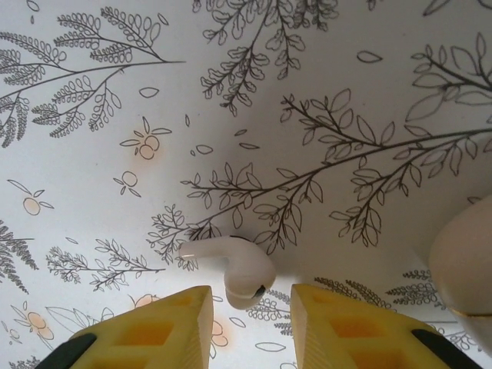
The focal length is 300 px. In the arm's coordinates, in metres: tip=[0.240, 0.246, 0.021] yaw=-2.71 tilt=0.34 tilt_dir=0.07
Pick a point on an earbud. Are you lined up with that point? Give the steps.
Earbud: pixel (250, 270)
Going straight down, the gripper lands at: (252, 298)
Error right in the image ~ -0.001 m
Error up in the image ~ 0.009 m
Image right, in the arm's axes = (cos(yaw), sin(yaw)) = (cos(-2.71), sin(-2.71)) = (-0.908, -0.418)
Image up, in the arm's axes = (-sin(yaw), cos(yaw)) = (0.418, -0.908)
Move = error right * image right + error up * image up = -0.001 * (-0.908, -0.418) + 0.009 * (0.418, -0.908) = (0.005, -0.008) m
Goal = tip + move = (0.240, 0.246) + (0.005, -0.008) = (0.245, 0.238) m
Distance to move = sqrt(0.005**2 + (-0.008)**2) = 0.009 m
Lined up (within 0.02 m)? 0.009 < 0.02, so yes
